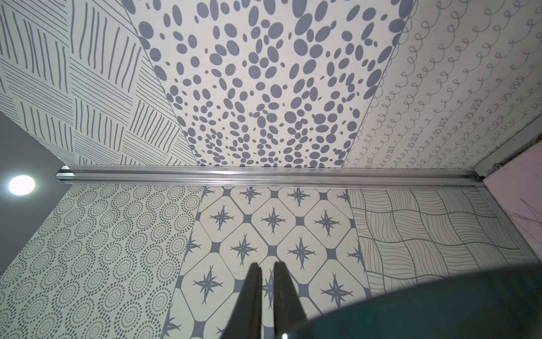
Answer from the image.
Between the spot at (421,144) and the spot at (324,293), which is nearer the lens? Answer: spot at (324,293)
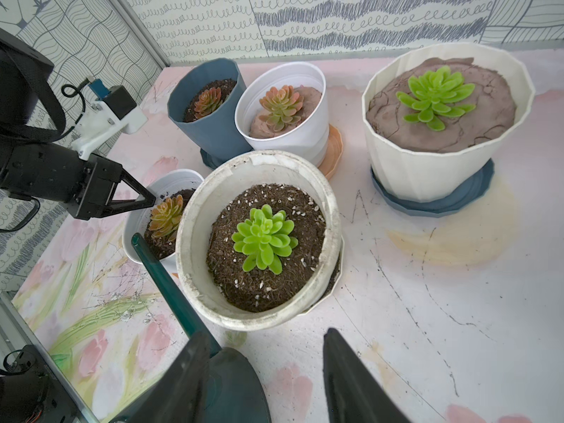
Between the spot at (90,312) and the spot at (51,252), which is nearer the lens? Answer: spot at (90,312)
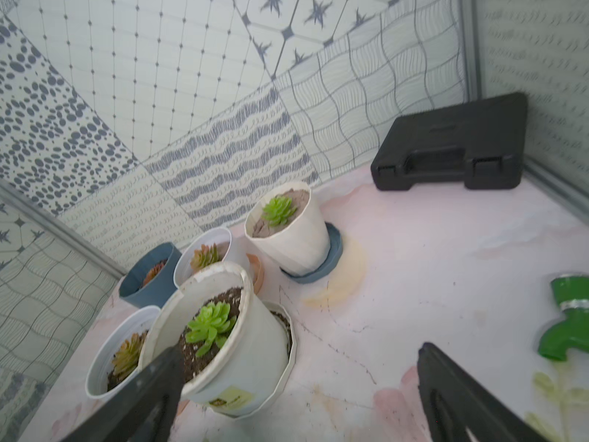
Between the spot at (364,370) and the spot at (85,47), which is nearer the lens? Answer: spot at (364,370)
